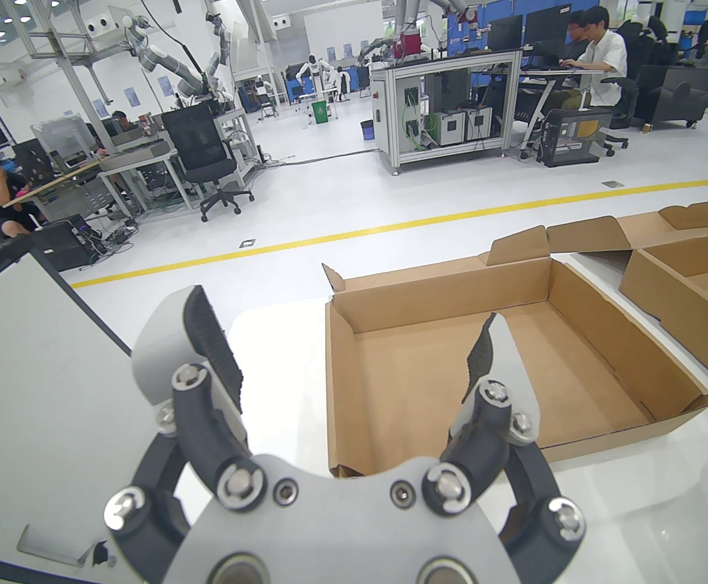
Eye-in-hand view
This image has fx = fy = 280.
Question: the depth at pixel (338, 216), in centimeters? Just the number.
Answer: 247.5

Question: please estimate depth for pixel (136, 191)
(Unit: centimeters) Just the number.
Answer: 337.8

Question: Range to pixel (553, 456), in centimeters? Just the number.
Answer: 22.3

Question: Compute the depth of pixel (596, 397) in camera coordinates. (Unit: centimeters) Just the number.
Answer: 28.1

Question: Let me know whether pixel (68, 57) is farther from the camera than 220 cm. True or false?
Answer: True.

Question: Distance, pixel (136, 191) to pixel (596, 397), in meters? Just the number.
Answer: 4.577

